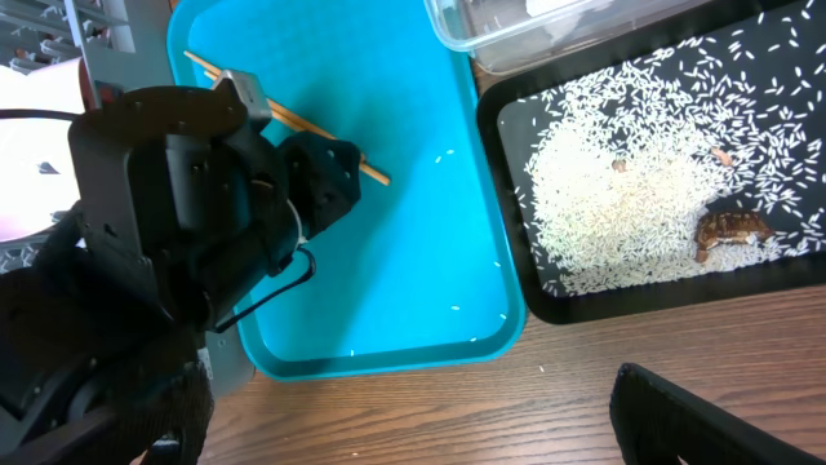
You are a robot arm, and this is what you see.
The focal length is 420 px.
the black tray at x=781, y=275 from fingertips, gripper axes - right 9.8 in, down 2.9 in, forward 6.8 in
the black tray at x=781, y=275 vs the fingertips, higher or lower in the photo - higher
